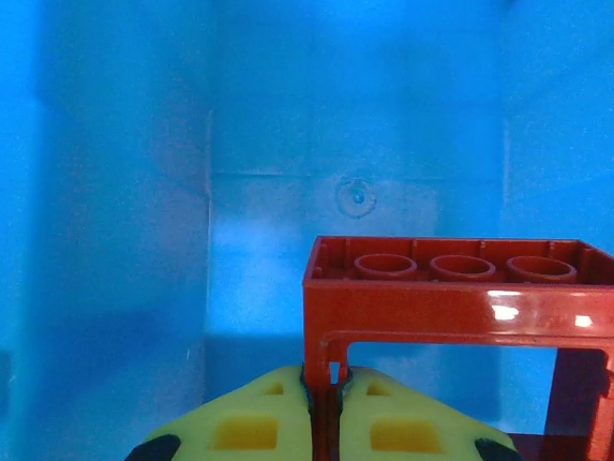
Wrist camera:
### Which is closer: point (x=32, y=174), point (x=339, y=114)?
point (x=32, y=174)

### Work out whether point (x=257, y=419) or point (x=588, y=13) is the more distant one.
point (x=588, y=13)

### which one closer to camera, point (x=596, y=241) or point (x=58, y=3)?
point (x=58, y=3)

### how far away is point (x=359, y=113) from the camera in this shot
17.9 centimeters

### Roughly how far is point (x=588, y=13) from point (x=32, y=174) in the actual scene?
15.5 centimeters

